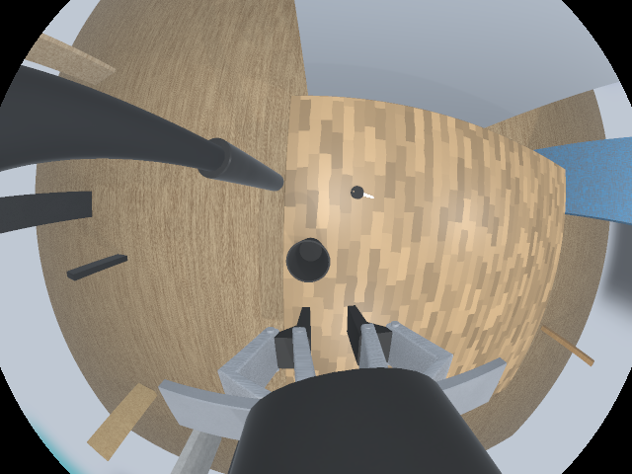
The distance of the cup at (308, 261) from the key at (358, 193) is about 17.2 centimetres.
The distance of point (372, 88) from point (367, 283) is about 82.6 centimetres.
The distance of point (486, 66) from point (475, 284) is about 72.3 centimetres.
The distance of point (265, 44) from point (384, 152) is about 115.1 centimetres.
